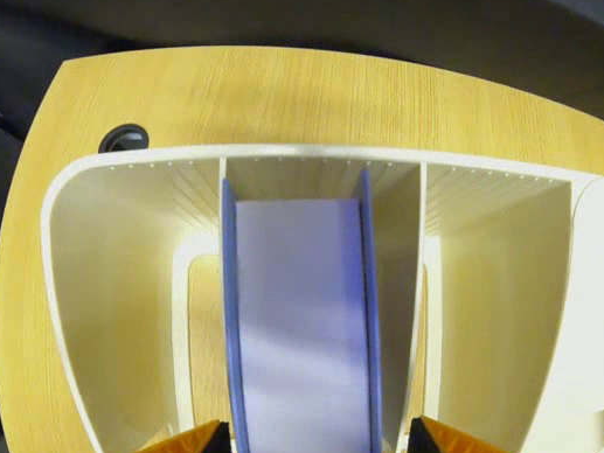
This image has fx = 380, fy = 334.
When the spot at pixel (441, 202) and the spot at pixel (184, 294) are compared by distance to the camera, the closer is the spot at pixel (441, 202).
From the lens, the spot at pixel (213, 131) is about 36.4 centimeters away.
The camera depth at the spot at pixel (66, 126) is 36.3 centimeters.
